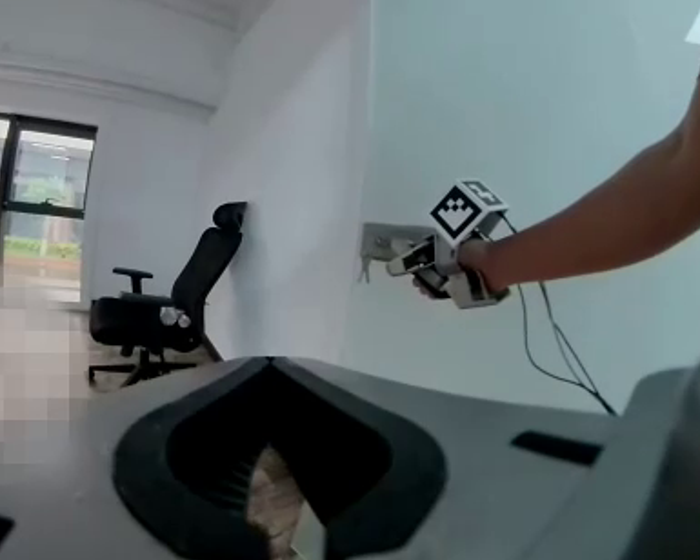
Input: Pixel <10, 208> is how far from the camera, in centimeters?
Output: 122.0 centimeters
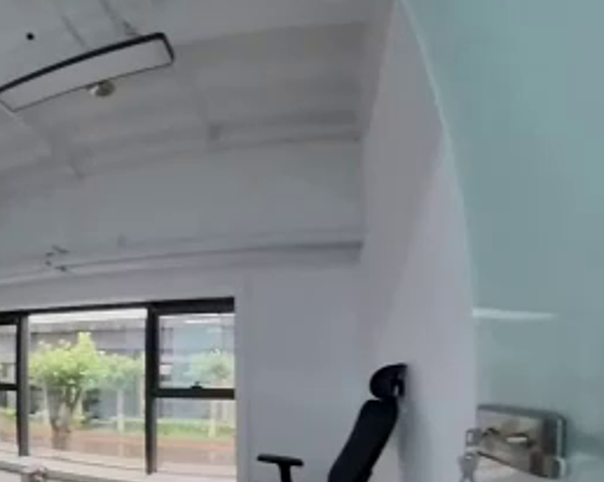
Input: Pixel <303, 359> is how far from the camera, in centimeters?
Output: 274.7 centimeters
